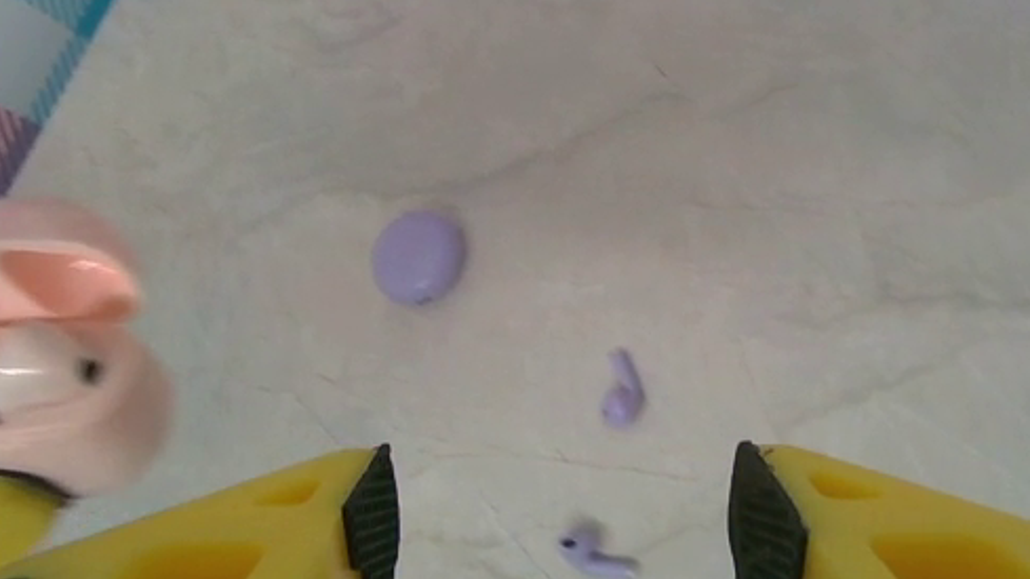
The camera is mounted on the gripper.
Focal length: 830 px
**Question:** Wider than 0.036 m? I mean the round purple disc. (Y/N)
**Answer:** Y

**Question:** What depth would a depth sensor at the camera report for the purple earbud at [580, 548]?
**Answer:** Around 0.337 m

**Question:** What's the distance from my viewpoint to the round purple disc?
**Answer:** Around 0.419 m

